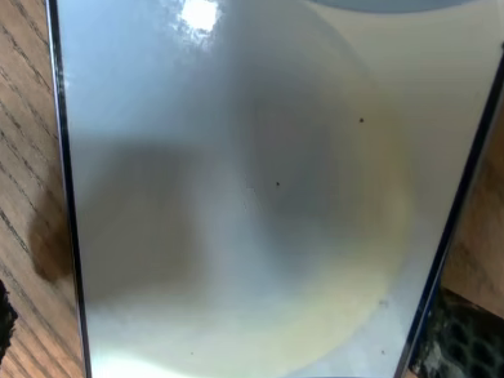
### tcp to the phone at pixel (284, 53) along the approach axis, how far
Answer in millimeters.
7 millimeters

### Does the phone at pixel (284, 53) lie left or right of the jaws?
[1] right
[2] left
[1]

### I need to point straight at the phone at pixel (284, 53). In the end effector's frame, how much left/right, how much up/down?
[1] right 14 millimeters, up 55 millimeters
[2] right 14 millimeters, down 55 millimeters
[1]

